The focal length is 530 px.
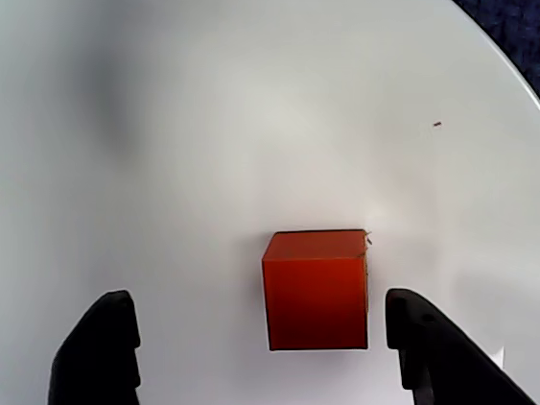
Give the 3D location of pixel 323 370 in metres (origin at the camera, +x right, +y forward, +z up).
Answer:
(0.013, 0.129, -0.043)

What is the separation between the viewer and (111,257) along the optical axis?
0.436 ft

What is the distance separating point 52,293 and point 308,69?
0.095 metres

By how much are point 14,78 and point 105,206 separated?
4.8cm

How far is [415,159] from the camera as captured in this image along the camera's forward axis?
115 millimetres

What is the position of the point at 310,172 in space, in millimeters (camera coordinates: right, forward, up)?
(9, 120, 7)

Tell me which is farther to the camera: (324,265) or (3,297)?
(3,297)

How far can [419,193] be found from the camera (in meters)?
0.116

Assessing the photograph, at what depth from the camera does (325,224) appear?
12.1cm

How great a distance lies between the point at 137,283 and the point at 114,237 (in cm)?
1.3

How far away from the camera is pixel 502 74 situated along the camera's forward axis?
0.351ft

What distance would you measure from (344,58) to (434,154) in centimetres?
3.0

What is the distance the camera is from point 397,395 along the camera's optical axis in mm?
127

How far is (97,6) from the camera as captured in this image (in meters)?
0.121

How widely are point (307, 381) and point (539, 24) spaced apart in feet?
0.354

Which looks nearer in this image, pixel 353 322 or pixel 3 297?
pixel 353 322

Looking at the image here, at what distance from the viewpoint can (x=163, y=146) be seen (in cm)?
12.5

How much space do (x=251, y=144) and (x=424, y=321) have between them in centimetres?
5.7

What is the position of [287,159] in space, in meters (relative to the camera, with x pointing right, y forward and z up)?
(0.004, 0.120, 0.010)

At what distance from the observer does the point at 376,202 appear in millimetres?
118
